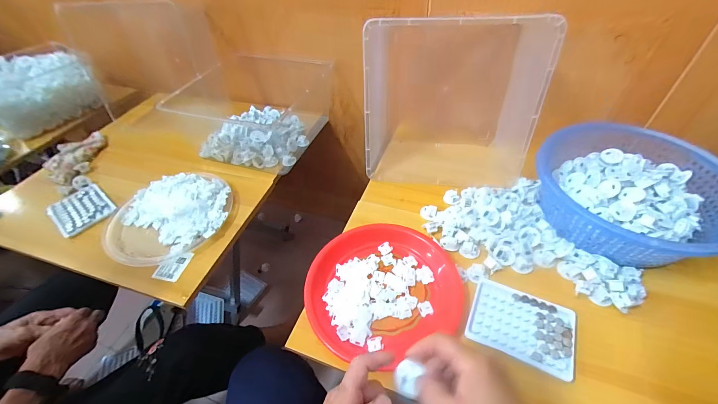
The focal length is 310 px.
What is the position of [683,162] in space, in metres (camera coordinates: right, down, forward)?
(0.541, -0.066, 0.511)

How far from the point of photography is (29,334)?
1.737 ft

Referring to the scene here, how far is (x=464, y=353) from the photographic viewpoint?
0.269 meters

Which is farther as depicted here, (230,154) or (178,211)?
(230,154)

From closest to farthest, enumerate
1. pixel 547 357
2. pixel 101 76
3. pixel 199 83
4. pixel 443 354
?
pixel 443 354, pixel 547 357, pixel 199 83, pixel 101 76

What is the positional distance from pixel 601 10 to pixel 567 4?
5.1cm

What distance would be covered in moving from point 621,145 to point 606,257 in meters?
0.235

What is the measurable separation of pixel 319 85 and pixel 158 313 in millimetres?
876

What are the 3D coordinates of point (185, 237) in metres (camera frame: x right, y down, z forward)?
(-0.318, 0.064, 0.561)

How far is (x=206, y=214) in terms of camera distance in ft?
1.938

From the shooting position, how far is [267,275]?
1.099m

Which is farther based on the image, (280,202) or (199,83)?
(280,202)

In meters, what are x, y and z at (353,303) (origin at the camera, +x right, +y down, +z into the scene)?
(-0.009, 0.154, 0.461)

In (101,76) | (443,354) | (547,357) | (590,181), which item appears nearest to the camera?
(443,354)

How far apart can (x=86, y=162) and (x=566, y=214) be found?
104.6 centimetres

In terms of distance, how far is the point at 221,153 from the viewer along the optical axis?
716 mm

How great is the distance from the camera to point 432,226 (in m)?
0.539

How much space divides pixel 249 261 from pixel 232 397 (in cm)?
56.9

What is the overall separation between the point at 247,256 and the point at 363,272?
677mm

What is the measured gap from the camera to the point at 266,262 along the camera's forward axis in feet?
3.595

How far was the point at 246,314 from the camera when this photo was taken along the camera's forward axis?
97.4 cm

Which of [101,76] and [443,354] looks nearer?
[443,354]

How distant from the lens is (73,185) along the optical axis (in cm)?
72.6
